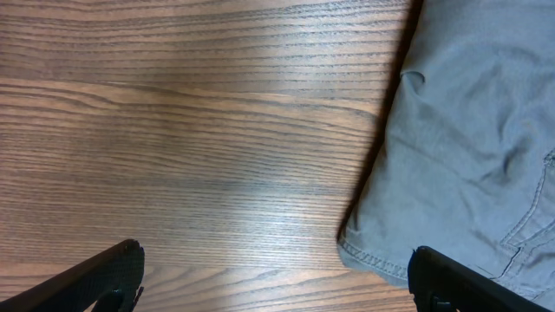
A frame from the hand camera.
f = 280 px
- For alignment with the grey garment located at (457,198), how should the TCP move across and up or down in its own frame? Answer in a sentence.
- Go 150 mm right and 62 mm down.
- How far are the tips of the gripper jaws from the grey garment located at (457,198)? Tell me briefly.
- Around 205 mm, I'd say.
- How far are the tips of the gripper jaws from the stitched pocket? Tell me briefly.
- Around 282 mm, I'd say.
